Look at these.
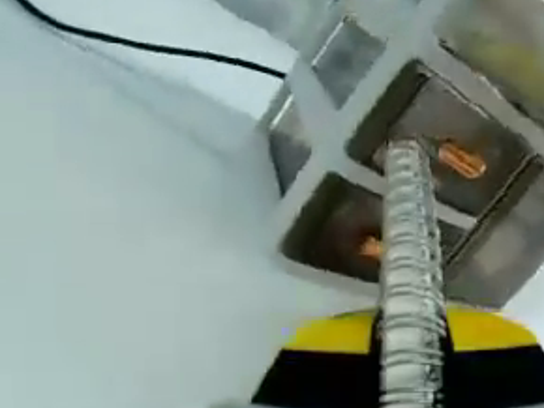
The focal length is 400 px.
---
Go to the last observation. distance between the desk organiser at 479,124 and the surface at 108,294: 20.3cm
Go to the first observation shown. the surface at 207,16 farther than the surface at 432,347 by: 55.6cm
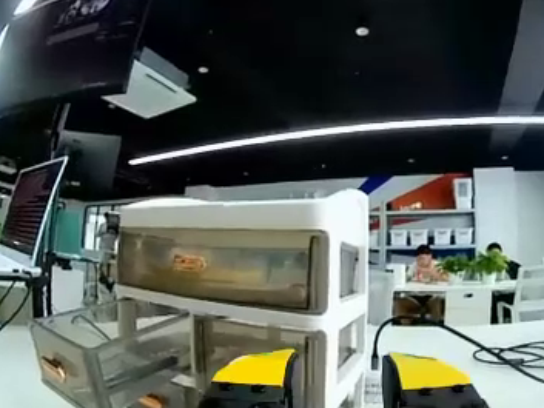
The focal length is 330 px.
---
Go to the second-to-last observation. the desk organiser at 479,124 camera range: 19.0cm
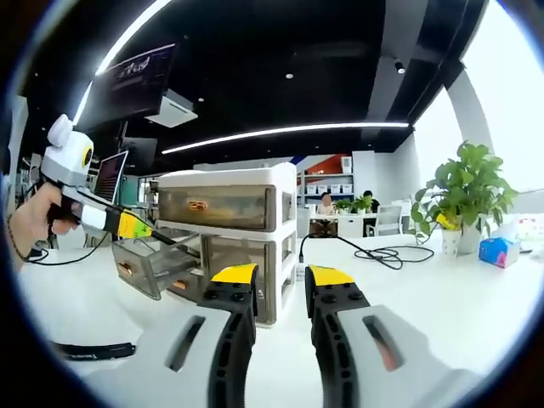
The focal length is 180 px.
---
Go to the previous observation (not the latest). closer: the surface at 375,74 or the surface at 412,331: The surface at 412,331
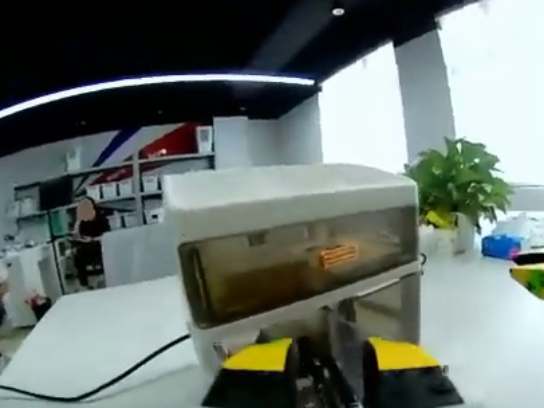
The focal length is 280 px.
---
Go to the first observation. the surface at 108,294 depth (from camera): 15.3cm
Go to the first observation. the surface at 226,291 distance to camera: 19.3cm
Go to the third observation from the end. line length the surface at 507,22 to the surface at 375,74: 149.3cm
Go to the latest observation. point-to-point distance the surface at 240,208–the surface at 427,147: 279.2cm
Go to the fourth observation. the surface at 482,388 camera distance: 19.6cm
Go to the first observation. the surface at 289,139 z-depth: 30.4cm
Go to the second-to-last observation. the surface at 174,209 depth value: 25.9cm
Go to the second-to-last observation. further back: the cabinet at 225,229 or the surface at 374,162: The surface at 374,162
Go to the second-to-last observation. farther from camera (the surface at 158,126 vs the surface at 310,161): The surface at 310,161
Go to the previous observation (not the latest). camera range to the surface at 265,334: 18.3cm
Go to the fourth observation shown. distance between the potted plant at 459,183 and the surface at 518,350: 55.4cm
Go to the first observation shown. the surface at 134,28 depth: 39.4cm
